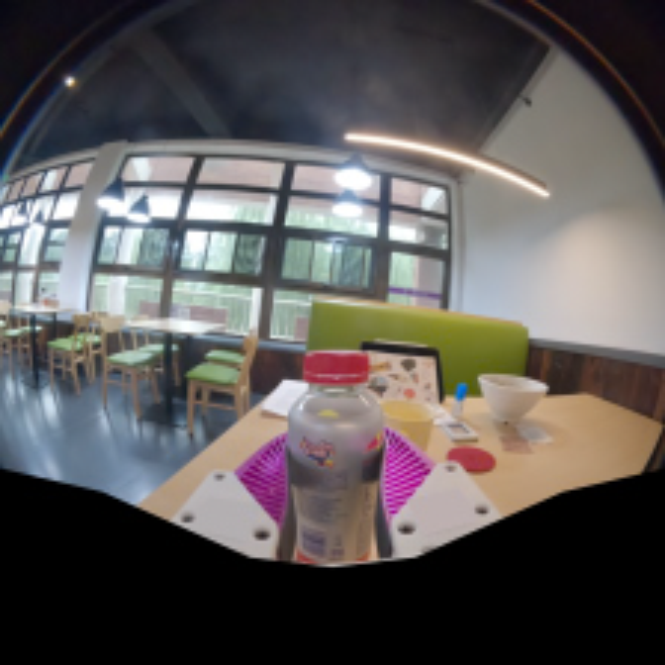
Find the white bowl and give the pixel.
(512, 396)
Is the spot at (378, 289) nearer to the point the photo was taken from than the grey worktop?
not found
